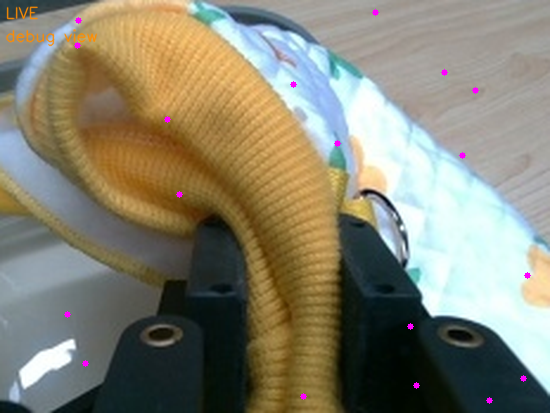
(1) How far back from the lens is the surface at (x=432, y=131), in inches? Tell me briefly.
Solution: 12.9 inches.
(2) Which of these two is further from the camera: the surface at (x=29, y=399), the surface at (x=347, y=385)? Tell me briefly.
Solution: The surface at (x=29, y=399).
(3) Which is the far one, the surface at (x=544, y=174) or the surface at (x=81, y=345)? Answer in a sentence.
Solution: The surface at (x=544, y=174) is the farther one.
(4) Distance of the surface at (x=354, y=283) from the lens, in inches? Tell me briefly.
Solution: Estimated at 3.2 inches.
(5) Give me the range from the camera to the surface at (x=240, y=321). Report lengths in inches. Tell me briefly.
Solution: Looks like 3.0 inches.
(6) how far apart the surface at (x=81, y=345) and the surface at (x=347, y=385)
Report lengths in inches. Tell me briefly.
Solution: Around 6.7 inches.
